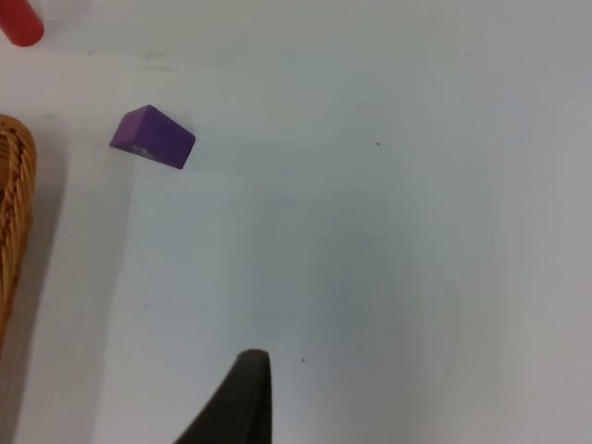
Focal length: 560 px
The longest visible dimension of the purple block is 2 in.
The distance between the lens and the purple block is 16 in.
